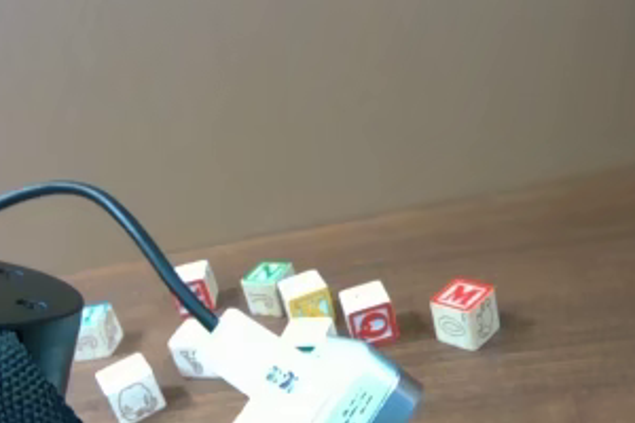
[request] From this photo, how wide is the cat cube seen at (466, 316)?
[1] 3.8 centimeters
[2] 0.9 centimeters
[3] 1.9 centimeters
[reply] 1
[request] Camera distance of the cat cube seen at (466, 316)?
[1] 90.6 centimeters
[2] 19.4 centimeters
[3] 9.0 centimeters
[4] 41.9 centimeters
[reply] 4
